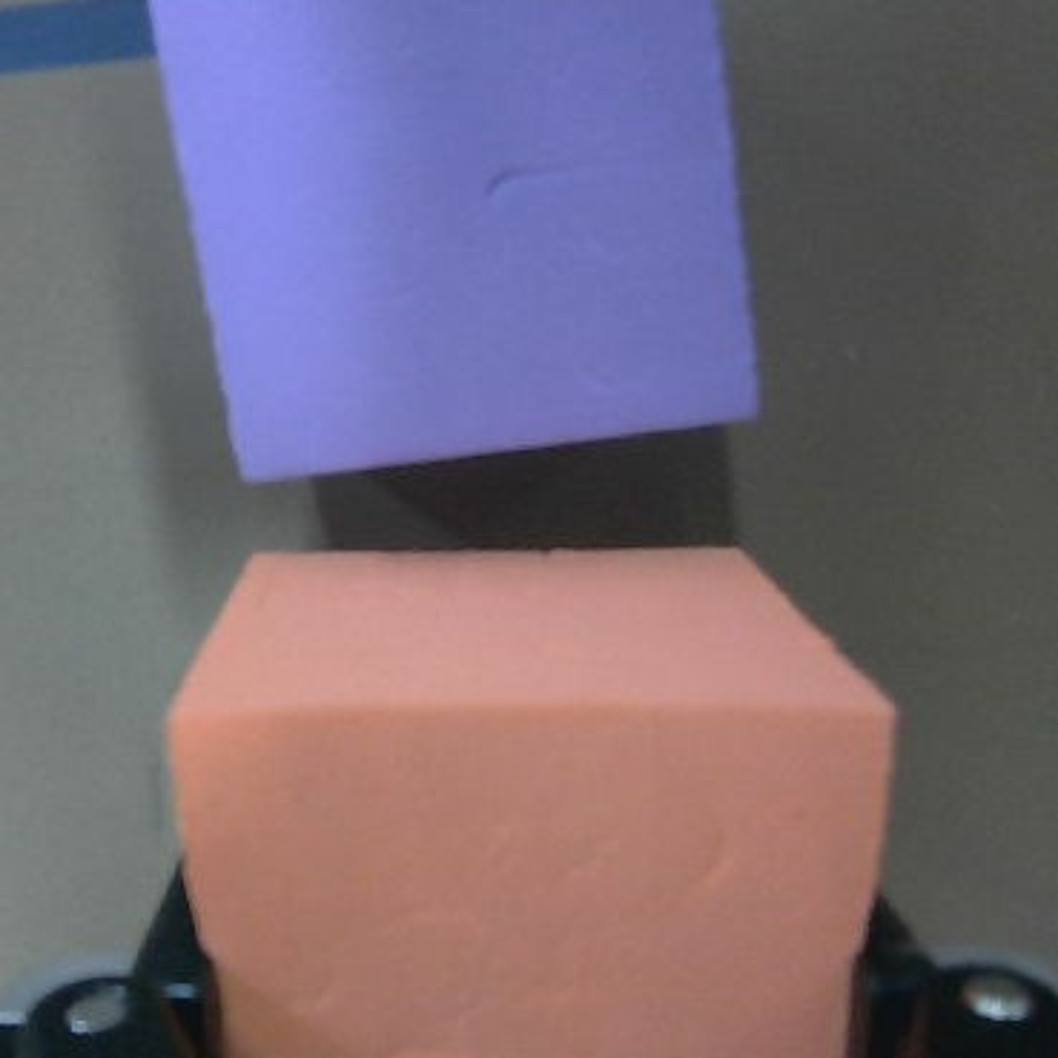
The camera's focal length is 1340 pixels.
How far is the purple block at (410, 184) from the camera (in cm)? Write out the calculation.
True size ≈ 5.9 cm
Opposite edges: (191, 212), (732, 145)
Size in pixels = sqrt((732 - 191)^2 + (212 - 145)^2) = 545 px
Depth = focal length * true size / size in pixels = 1340 * 5.9 / 545 = 14.5 cm
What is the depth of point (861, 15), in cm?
19.9
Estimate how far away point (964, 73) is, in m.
0.200
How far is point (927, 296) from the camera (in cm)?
20.7
